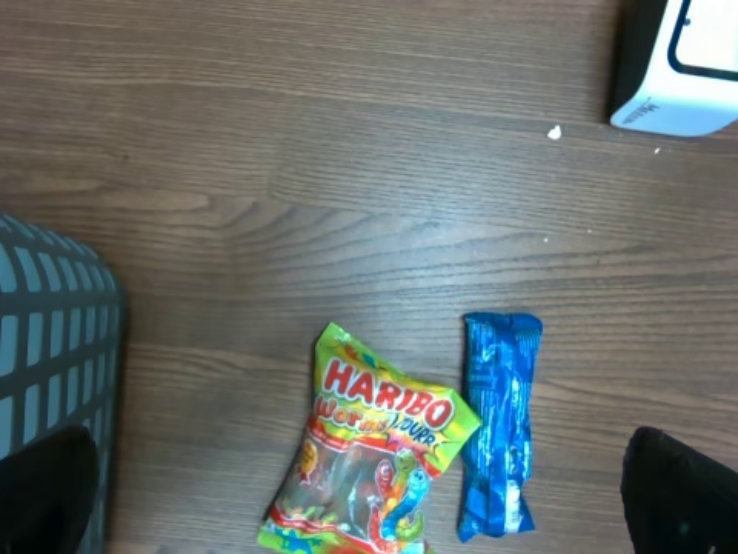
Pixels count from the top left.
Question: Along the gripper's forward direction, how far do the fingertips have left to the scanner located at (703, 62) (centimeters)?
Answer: approximately 31.1 cm

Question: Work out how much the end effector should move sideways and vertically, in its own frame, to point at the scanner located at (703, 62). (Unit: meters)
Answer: right 0.246 m; up 0.056 m

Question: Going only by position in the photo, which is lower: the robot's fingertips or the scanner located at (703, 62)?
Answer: the robot's fingertips

